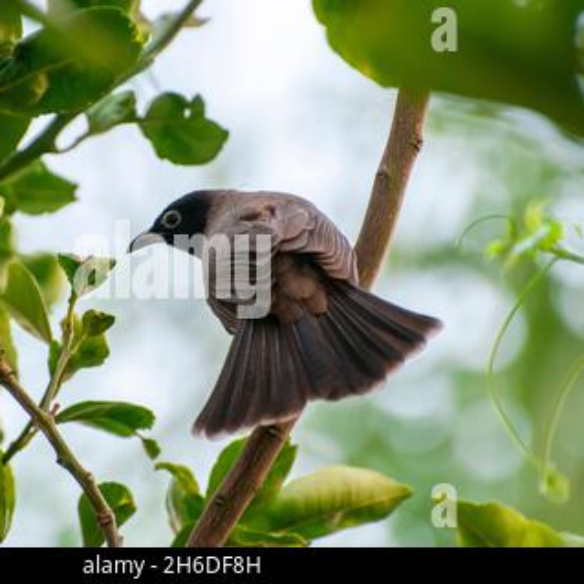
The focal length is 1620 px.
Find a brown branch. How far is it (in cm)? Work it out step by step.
Pixel: (370, 266)
Opposite edges: (213, 544), (425, 94)
Apparent size = √((425 − 213)² + (544 − 94)²) = 497 px
Actual size ≈ 19.7 cm
Distance from the camera = focal length × actual size / apparent size = 1620 × 19.7 / 497 = 64.2 cm
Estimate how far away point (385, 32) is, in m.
0.308
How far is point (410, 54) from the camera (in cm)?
30.5
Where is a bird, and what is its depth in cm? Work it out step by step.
Pixel: (297, 310)
Opposite edges: (191, 193), (359, 394)
Apparent size = √((359 − 191)² + (394 − 193)²) = 262 px
Actual size ≈ 13.1 cm
Distance from the camera = focal length × actual size / apparent size = 1620 × 13.1 / 262 = 81.0 cm
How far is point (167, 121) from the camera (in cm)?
68.6
